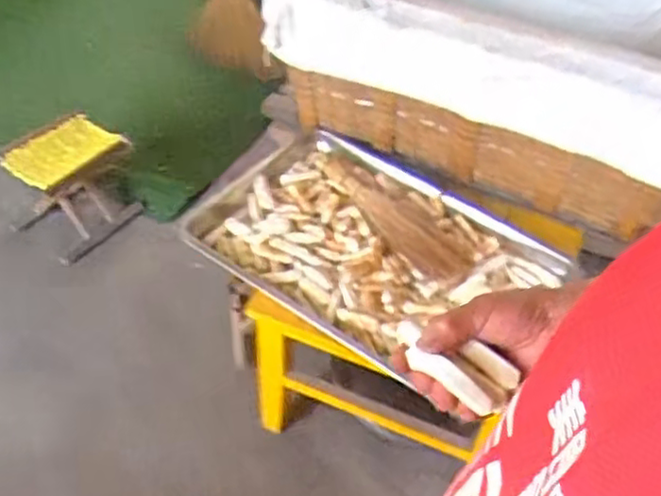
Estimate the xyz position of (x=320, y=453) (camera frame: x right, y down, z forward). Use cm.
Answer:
(-1.9, 40.6, 139.1)

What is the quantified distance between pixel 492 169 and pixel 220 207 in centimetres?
49.7

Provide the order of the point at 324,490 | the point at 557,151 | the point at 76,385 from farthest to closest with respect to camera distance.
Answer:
the point at 76,385, the point at 324,490, the point at 557,151

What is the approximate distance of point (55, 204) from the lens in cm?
183.2

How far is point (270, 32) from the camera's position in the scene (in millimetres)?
1265

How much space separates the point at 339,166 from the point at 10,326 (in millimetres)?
860

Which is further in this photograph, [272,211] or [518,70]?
[272,211]

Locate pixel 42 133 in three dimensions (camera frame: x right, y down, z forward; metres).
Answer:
(-0.676, -0.270, 1.699)

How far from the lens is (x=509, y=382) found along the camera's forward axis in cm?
47.2

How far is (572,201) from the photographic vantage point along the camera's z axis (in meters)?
1.253

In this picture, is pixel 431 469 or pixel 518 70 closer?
pixel 518 70

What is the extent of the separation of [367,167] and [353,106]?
12.6cm

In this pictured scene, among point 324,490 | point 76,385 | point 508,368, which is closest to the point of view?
point 508,368

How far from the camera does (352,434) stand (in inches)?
55.34

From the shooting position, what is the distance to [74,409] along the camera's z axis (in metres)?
1.645

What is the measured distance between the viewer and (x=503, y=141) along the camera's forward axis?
1.230 metres

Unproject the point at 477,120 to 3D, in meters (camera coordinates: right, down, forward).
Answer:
(0.257, -0.223, 1.214)

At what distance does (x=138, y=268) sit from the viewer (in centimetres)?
181.6

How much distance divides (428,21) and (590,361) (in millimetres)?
921

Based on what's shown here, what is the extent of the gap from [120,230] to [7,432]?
1.767 ft

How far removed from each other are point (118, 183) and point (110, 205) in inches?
2.62

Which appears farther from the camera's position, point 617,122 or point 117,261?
point 117,261

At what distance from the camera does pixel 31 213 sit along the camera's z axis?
74.84 inches
